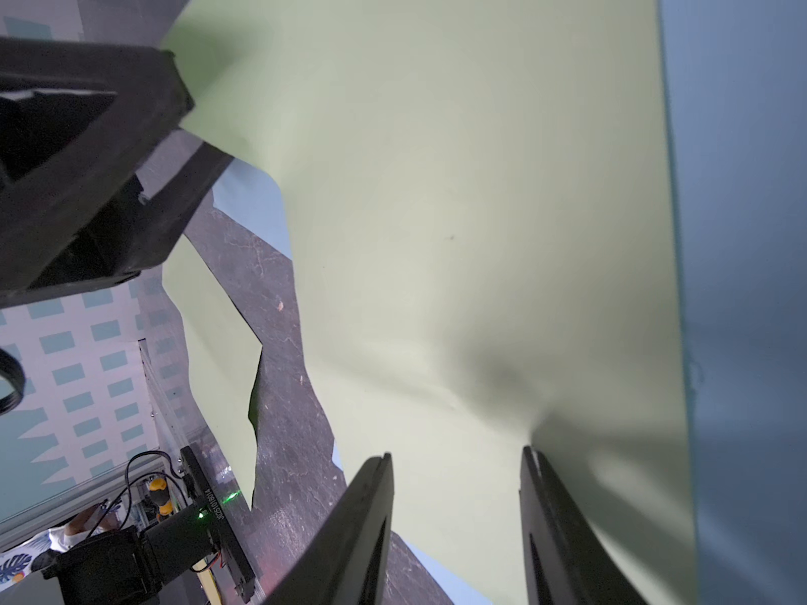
Input: how far do I still have to push forward to be even with the green sheet seen at <456, 135>
Use centimetres. Digits only.
Output: 2.9
Input: Calculate the end-effector-frame translation, excluding approach, that aligns the gripper with the green sheet seen at <456, 135>. Use centimetres.
Output: 0.1 right, 8.3 up
